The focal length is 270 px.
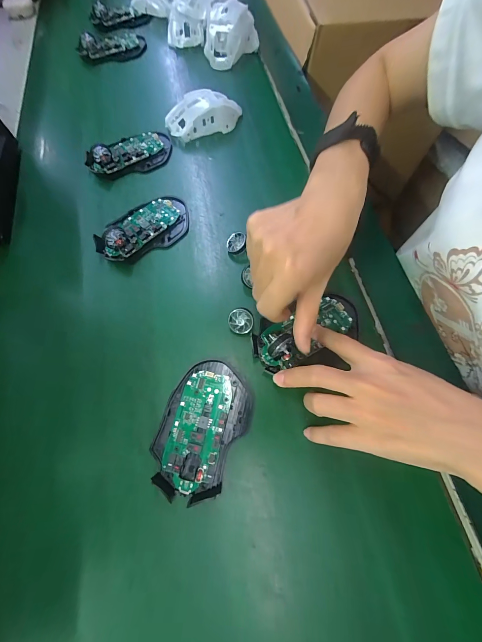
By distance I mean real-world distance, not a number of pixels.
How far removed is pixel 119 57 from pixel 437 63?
1.782 ft

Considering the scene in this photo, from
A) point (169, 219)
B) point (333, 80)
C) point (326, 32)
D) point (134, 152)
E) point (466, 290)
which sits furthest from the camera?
point (333, 80)

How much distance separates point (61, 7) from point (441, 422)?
1152 mm

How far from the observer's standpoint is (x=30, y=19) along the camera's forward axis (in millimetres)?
586

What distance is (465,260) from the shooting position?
0.201 meters

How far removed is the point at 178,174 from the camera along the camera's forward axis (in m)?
0.379

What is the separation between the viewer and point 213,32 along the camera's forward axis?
464mm

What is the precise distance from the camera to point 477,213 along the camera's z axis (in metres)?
0.195

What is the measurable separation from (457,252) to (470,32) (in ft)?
0.530

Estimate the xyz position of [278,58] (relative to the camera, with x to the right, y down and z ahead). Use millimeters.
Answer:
(66, -466, 487)

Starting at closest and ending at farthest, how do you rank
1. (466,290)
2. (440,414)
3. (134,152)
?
(440,414) → (466,290) → (134,152)

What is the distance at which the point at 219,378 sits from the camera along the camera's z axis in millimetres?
259

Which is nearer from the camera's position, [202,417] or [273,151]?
[202,417]

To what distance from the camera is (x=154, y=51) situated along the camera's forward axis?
1.676ft

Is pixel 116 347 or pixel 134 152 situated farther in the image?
pixel 134 152

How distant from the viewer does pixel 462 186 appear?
210 mm

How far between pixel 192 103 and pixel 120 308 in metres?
0.313

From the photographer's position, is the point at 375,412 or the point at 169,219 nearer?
the point at 375,412

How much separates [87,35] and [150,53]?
0.111 metres

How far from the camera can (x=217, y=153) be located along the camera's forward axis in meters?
0.392

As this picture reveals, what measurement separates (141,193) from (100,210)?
62 millimetres

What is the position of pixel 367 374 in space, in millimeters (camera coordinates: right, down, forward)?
(95, 40, 206)

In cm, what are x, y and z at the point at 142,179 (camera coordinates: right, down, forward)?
(-13.4, -19.3, 37.6)
